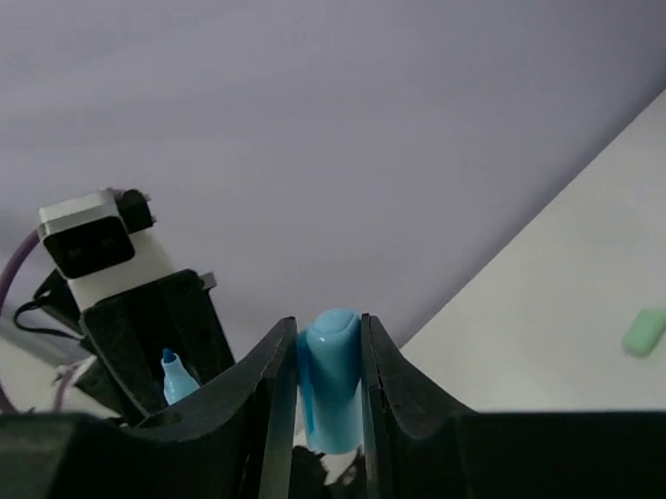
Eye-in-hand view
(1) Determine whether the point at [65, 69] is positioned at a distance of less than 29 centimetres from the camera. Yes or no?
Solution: no
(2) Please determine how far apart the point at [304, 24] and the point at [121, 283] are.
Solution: about 46.3 centimetres
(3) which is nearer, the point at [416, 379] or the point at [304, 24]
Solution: the point at [416, 379]
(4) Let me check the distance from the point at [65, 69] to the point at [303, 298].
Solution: about 45.3 centimetres
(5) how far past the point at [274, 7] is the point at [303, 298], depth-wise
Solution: about 15.6 centimetres
